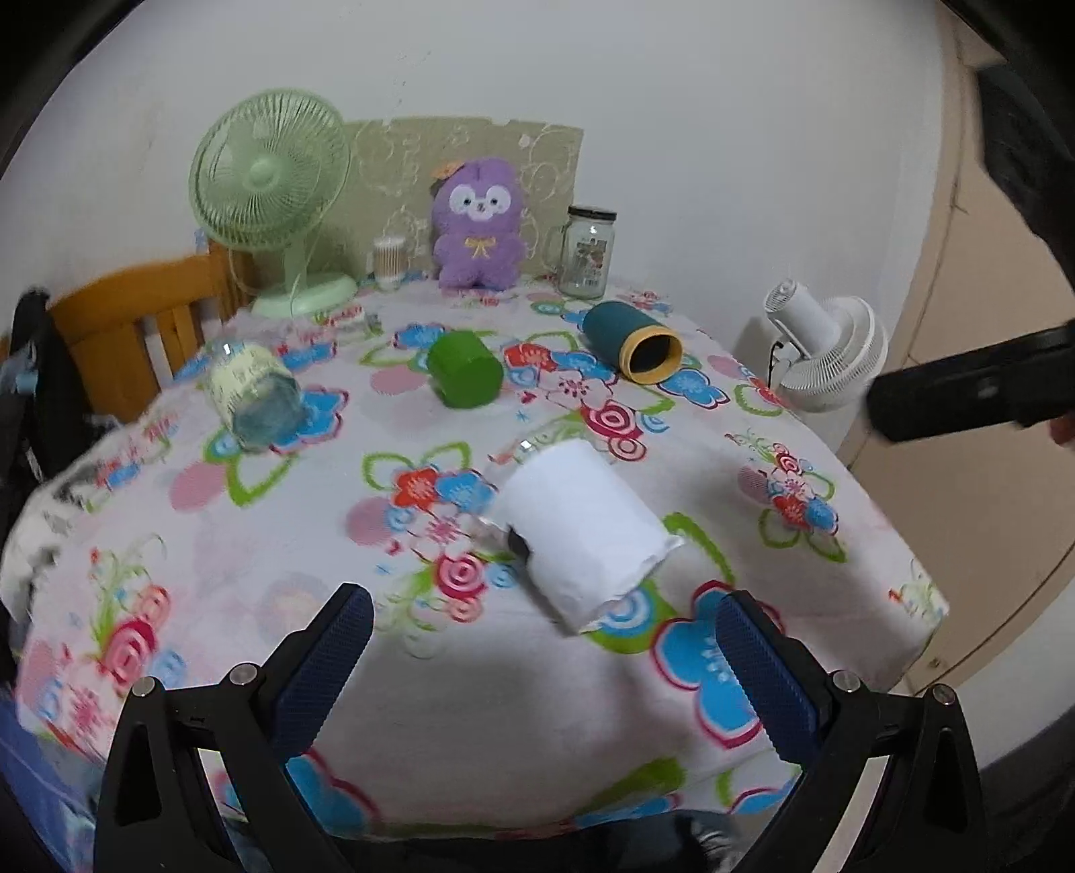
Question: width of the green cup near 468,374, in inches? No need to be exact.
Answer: 2 in

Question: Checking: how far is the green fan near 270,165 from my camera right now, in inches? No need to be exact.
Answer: 12 in

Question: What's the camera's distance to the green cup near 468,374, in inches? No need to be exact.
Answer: 12 in

